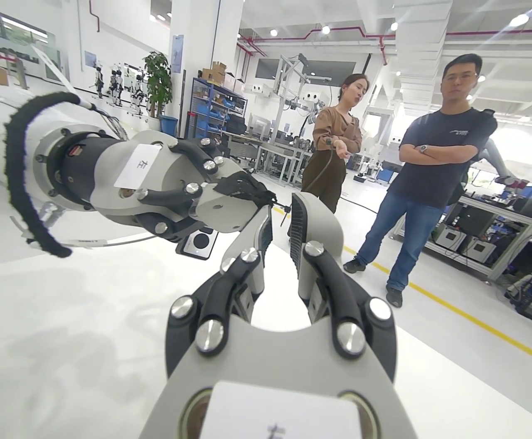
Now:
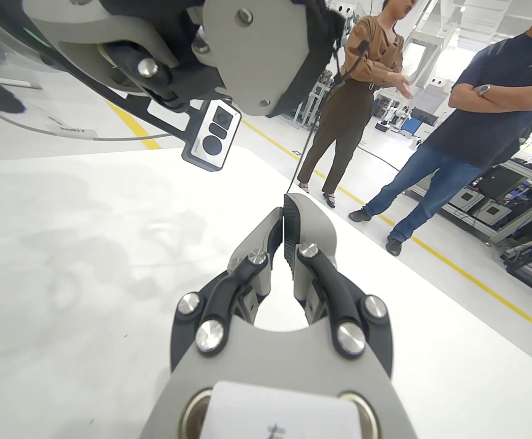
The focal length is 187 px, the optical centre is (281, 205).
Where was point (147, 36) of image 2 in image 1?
[162, 210]
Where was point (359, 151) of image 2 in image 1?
[342, 202]
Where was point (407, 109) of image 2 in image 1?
[377, 162]
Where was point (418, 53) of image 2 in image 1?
[376, 121]
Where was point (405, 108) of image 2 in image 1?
[375, 162]
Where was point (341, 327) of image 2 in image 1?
on the gripper
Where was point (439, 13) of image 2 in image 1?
[385, 94]
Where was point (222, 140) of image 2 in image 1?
[210, 235]
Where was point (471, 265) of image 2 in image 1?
[477, 309]
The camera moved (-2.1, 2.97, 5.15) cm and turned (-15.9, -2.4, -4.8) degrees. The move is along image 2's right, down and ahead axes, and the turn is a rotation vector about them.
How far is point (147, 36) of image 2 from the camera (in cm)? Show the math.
Match in image 1: (162, 210)
Lens distortion: small
Without the rotation = (162, 210) rotated by (15.9, 2.4, 4.8) degrees = (171, 148)
Parallax in y = 148 - 36 = 112 px
Pixels from centre = 148 - 205 = -57 px
Depth = (focal length × move down - pixels from centre × move ahead) / parallax = (187 × 2.97 - (-57) × 5.15) / 112 = (555.39 - (-293.55)) / 112 = 848.94 / 112 = 7.6 cm
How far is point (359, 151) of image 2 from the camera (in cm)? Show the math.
Match in image 1: (342, 202)
Lens distortion: small
Without the rotation = (342, 202) rotated by (15.9, 2.4, 4.8) degrees = (356, 154)
Parallax in x = 356 - 359 = -3 px, too small to triangulate
Depth by eye ≈ 372.8 cm
